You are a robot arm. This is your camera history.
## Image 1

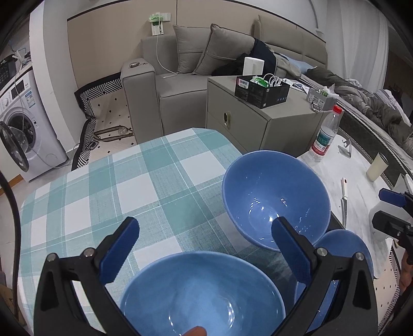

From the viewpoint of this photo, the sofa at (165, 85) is 36.5 inches away.
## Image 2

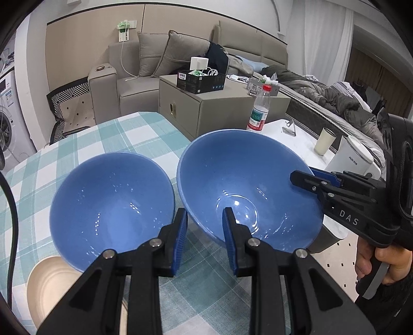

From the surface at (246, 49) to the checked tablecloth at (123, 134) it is 87.8 inches.
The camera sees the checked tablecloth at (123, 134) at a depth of 15.6 inches.
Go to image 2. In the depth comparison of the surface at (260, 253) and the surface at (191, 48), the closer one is the surface at (260, 253).
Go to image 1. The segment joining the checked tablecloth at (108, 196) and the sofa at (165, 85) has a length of 35.6 inches.
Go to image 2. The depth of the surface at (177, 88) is 24.9 inches.
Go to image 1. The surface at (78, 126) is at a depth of 39.3 inches.
